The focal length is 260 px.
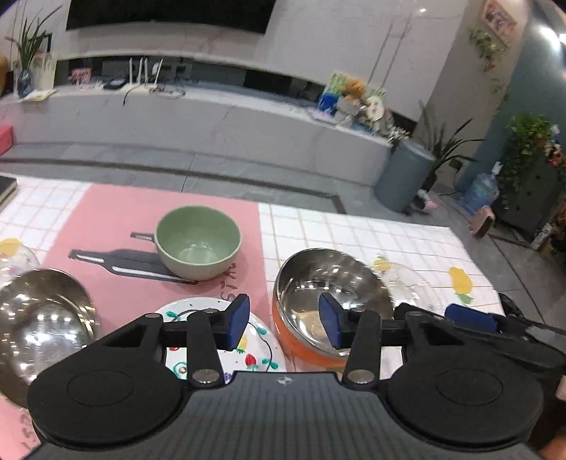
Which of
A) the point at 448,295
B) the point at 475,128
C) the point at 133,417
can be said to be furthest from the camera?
the point at 475,128

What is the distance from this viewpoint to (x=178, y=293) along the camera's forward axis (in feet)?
0.907

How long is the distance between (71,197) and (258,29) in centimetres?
123.0

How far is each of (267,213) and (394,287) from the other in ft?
0.772

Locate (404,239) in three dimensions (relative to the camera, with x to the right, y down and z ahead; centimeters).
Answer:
(24.4, 0.7, 49.9)

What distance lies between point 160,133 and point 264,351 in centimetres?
131.4

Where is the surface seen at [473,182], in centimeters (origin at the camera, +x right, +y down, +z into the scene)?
(171.4, -48.7, 190.0)

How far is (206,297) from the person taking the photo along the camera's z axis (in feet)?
0.891

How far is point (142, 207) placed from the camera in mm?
358

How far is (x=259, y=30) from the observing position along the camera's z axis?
1.036m

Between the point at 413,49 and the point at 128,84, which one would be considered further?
the point at 413,49

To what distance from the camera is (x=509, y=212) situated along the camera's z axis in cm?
189.0

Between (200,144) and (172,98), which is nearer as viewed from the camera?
(172,98)

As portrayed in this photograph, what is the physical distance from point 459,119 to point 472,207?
0.805 meters

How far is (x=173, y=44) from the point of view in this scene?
3.539ft

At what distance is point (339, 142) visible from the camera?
138.4 cm

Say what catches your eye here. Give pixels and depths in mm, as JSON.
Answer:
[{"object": "green bowl", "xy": [198, 243], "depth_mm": 319}, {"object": "white painted plate", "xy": [255, 350], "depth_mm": 246}]

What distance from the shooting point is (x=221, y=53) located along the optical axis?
1173 mm
